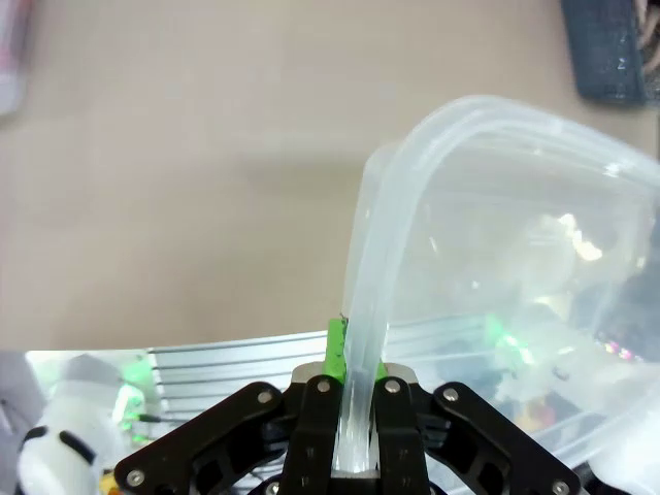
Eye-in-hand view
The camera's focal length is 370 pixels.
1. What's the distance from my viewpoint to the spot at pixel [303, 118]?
Approx. 361 millimetres
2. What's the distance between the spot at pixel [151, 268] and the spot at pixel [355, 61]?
Approx. 306 millimetres
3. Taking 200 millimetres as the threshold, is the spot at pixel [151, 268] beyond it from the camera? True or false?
True
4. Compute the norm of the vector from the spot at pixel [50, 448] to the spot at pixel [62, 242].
Approx. 262 millimetres
